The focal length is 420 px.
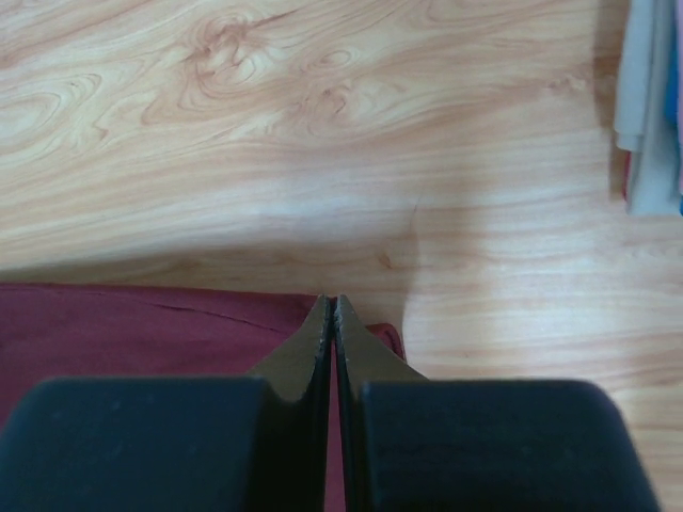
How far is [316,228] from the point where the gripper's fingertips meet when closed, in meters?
0.062

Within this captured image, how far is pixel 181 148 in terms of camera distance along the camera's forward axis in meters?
0.212

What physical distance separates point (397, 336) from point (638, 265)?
0.105 metres

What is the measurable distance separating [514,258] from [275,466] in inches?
6.16

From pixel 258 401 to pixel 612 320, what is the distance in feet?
0.604

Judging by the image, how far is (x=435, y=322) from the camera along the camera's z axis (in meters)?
0.195

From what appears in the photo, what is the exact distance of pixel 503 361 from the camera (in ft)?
0.625

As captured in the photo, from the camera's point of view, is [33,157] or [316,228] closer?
[316,228]

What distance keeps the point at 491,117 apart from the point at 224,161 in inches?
4.94

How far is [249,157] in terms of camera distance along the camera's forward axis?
202 millimetres

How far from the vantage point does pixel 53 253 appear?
25.9 cm

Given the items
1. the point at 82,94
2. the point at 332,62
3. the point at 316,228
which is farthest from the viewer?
the point at 82,94

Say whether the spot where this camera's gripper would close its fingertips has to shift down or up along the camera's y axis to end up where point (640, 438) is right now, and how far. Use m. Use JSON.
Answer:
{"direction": "down", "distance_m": 0.062}

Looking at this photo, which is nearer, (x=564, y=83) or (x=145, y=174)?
(x=564, y=83)

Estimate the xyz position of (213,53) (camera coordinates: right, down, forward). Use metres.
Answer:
(-0.058, -0.095, 0.194)

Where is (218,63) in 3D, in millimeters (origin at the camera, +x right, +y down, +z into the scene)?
(-56, -90, 194)

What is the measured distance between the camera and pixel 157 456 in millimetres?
31

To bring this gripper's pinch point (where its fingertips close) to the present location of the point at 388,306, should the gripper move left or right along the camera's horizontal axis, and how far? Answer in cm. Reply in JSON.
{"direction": "right", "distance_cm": 2.6}

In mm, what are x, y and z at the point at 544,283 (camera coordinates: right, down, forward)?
(89, 12, 176)

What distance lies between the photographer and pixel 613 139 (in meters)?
0.155

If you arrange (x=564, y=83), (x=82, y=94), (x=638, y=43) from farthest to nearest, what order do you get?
(x=82, y=94) → (x=564, y=83) → (x=638, y=43)

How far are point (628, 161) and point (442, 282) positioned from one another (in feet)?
0.281

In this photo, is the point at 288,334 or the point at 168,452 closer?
the point at 168,452

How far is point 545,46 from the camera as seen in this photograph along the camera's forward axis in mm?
154

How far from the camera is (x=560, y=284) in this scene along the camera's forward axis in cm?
17.4

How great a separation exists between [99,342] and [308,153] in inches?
7.24

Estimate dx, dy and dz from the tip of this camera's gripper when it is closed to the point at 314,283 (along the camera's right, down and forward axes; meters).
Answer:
(-0.010, -0.006, 0.060)
